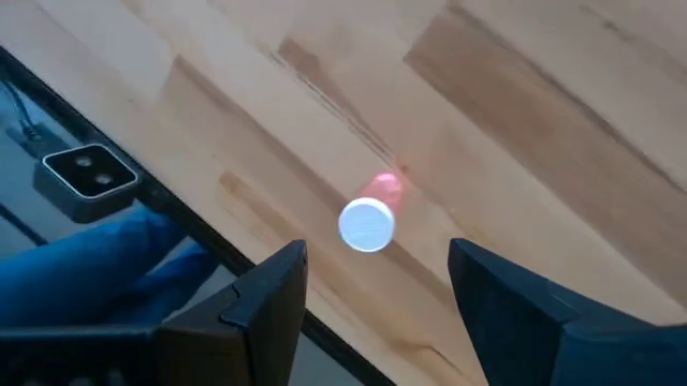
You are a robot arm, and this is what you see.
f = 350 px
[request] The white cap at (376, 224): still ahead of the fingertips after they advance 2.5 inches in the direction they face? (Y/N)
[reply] N
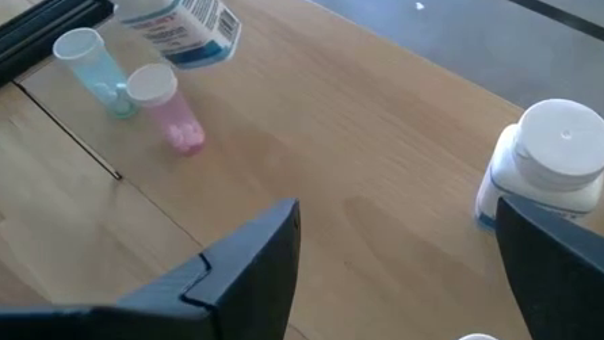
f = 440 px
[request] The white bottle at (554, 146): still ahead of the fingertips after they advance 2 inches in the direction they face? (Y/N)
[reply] Y
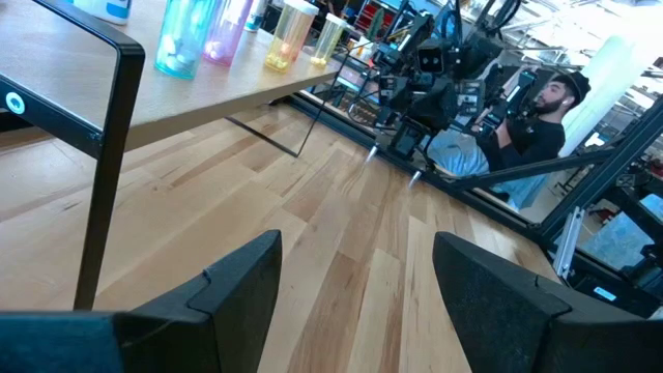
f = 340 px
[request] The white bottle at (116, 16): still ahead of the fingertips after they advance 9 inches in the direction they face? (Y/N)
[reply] N
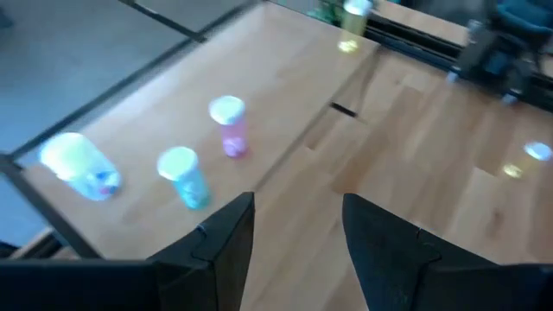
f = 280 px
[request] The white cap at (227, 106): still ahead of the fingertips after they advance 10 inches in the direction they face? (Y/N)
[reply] N
